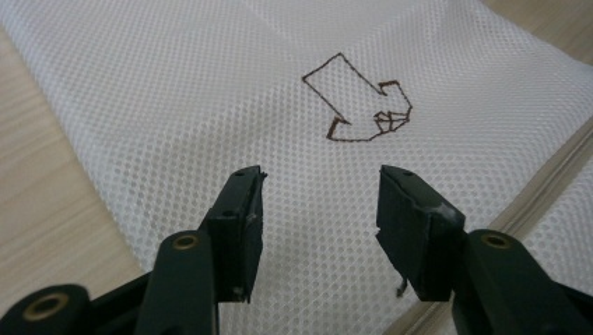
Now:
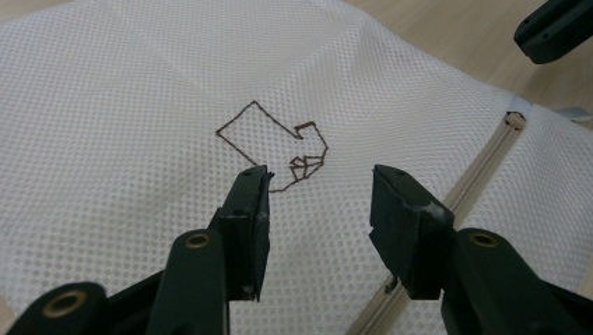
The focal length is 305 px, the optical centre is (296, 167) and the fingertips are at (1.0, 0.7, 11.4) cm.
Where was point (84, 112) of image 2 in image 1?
[172, 48]
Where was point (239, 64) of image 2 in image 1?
[324, 18]
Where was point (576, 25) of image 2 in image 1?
out of view
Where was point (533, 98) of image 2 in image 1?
out of view
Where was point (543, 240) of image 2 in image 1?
out of view
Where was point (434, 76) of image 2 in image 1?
[524, 49]
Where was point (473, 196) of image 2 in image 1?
[568, 176]
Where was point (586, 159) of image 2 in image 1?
out of view
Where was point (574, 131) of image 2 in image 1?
out of view
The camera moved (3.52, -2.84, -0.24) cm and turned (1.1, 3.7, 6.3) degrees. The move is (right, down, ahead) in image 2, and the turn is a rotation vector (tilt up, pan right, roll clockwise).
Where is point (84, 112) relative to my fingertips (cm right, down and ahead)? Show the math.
Match in image 1: (172, 48)
Lens distortion: small
With the camera's turn undone = (172, 48) rotated by (-1.1, -3.7, -6.3) degrees = (137, 67)
Parallax in x = 137 - 84 = 53 px
Pixels from centre = 137 - 296 = -159 px
Depth = (focal length * move right - pixels from centre * move ahead) / parallax = (305 * 3.52 - (-159) * (-0.24)) / 53 = (1073.6 - 38.16) / 53 = 1035.44 / 53 = 19.5 cm
Right of the camera ≈ -13.8 cm
Down from the camera ≈ -3.6 cm
Offset = (right, down, depth) - fingertips = (-13.8, -3.6, 19.5) - (1.0, 0.7, 11.4) = (-14.8, -4.3, 8.1) cm
Would the fingertips close on that exact spot? no
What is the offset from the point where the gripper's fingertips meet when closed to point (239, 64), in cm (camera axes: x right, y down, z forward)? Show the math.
Match in image 1: (324, 18)
Lens distortion: small
With the camera's turn undone = (324, 18) rotated by (-1.1, -3.7, -6.3) degrees = (288, 24)
Parallax in x = 288 - 239 = 49 px
Pixels from centre = 288 - 296 = -8 px
Depth = (focal length * move right - pixels from centre * move ahead) / parallax = (305 * 3.52 - (-8) * (-0.24)) / 49 = (1073.6 - 1.92) / 49 = 1071.68 / 49 = 21.9 cm
Right of the camera = (x - centre x) * depth / focal length = (239 - 296) * 21.9 / 305 = -4.1 cm
Down from the camera = (y - centre y) * depth / focal length = (64 - 167) * 21.9 / 305 = -7.4 cm
Offset = (right, down, depth) - fingertips = (-4.1, -7.4, 21.9) - (1.0, 0.7, 11.4) = (-5.1, -8.1, 10.5) cm
Would the fingertips close on that exact spot? no
